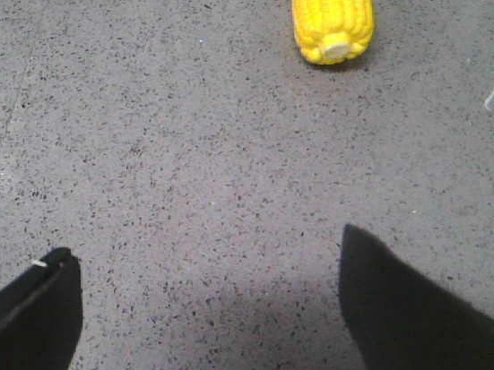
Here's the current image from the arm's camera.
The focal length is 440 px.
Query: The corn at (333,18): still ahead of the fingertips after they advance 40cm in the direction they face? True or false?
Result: False
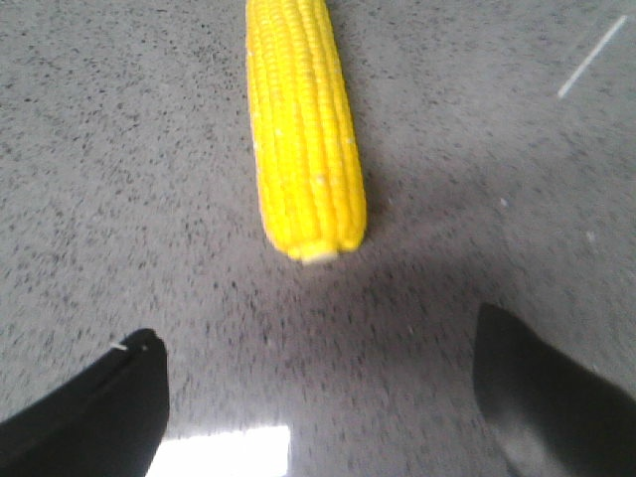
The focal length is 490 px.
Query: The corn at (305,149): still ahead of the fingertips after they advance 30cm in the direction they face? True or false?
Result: False
